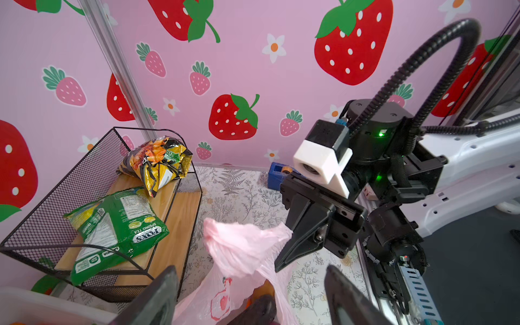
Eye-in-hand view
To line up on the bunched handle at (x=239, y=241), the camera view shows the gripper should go up.
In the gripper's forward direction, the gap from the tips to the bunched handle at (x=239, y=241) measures 0.011 metres.
